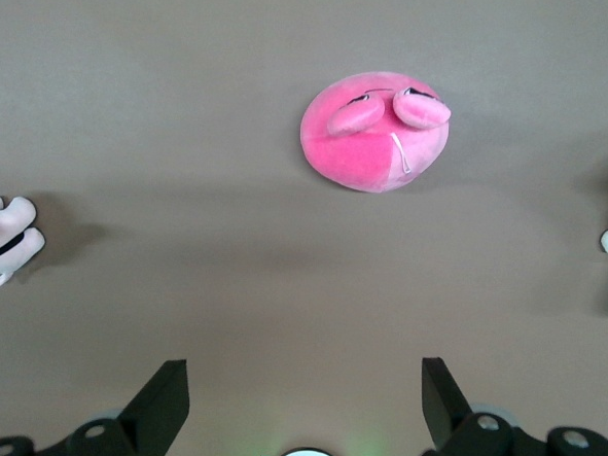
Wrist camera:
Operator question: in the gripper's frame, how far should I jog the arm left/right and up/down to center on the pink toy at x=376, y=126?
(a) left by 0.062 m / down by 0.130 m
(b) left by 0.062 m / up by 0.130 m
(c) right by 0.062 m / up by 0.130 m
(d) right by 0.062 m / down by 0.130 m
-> (c) right by 0.062 m / up by 0.130 m
